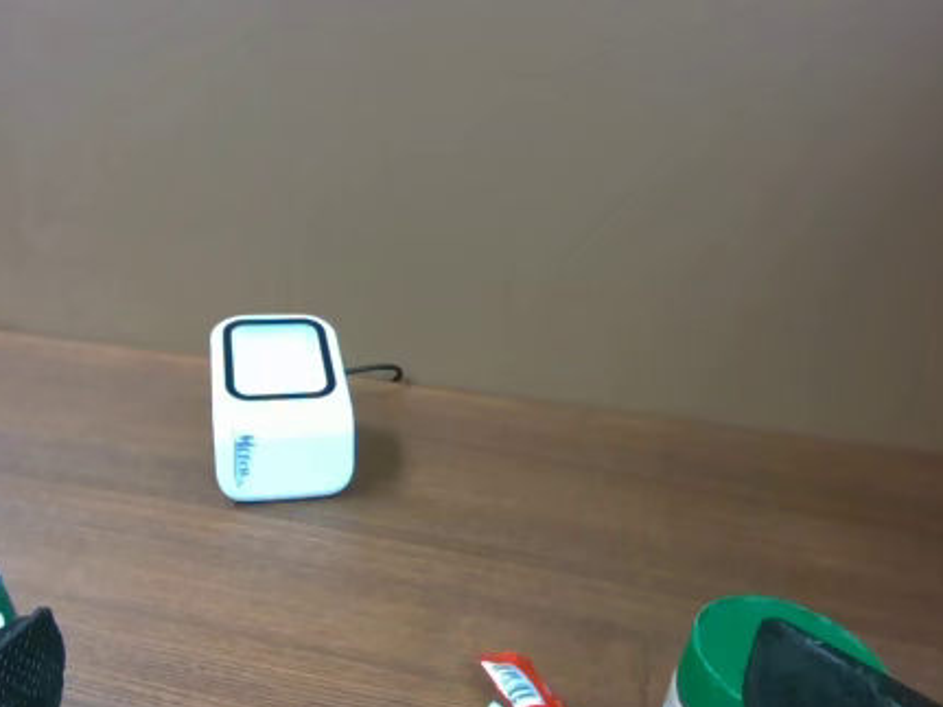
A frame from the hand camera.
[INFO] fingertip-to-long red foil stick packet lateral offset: right: 0.06 m
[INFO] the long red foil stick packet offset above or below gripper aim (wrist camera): down: 0.17 m
